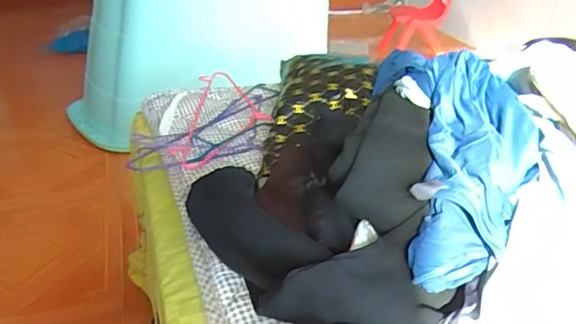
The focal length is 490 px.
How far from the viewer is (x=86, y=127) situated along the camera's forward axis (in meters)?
1.700

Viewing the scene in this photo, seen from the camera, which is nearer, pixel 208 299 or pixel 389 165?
pixel 389 165

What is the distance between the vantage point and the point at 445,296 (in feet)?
1.592

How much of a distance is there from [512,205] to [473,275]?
0.078 metres

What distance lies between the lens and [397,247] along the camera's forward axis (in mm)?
519

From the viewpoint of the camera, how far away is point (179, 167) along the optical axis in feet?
2.729

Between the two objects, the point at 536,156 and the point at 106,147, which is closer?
the point at 536,156

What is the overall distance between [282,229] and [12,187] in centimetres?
117.4

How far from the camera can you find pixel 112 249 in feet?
3.948

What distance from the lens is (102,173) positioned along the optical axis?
61.06 inches

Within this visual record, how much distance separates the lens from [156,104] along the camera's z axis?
3.374ft

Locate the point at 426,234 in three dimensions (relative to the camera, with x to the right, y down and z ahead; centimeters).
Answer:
(13.3, 7.0, 47.4)

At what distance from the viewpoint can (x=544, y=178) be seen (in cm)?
49.1

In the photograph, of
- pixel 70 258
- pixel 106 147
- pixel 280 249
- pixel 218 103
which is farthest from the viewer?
pixel 106 147

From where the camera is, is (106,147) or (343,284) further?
(106,147)

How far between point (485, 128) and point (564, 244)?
14.7 cm

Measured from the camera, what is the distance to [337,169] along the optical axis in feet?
1.800

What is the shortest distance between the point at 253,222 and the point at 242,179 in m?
0.092

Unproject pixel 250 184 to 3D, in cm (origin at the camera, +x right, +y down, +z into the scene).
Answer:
(-5.0, 3.0, 64.6)

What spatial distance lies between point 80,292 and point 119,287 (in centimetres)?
9.6

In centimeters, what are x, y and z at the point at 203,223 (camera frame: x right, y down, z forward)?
(-11.6, 8.6, 67.9)

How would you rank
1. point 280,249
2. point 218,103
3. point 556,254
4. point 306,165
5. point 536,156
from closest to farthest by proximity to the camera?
point 556,254 → point 536,156 → point 280,249 → point 306,165 → point 218,103

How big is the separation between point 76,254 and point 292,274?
90.3 centimetres
